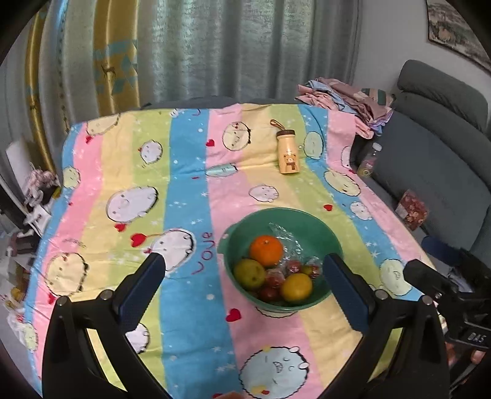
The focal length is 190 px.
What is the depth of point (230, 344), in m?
0.234
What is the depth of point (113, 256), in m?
0.333
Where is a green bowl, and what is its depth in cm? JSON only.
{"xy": [316, 238], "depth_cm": 35.7}
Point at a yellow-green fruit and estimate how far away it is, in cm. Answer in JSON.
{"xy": [249, 273], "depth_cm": 29.2}
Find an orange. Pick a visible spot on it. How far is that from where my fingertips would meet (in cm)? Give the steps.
Where the fingertips would meet: at (245, 249), depth ≈ 13.1 cm
Orange: at (266, 248), depth ≈ 33.5 cm
Forward = object depth − fingertip depth = 33.5 − 13.1 = 20.4 cm
Right of the fingertips ≈ 3.8 cm
Down from the fingertips ≈ 5.3 cm
Distance = √(forward² + right² + down²) = √(20.4² + 3.8² + 5.3²) = 21.4 cm
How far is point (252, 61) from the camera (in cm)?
81.9
